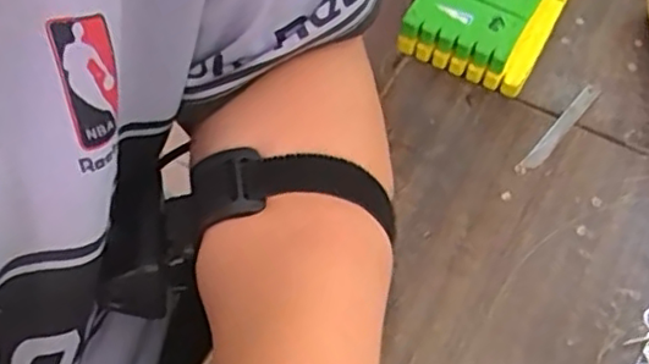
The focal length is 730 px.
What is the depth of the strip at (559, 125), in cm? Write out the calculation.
Opposite edges: (596, 87), (522, 173)
Physical size ≈ 6.6 cm
Apparent size = sqrt((596 - 522)^2 + (173 - 87)^2) = 113 px
Distance from the camera = focal length * physical size / apparent size = 730 * 6.6 / 113 = 42.6 cm
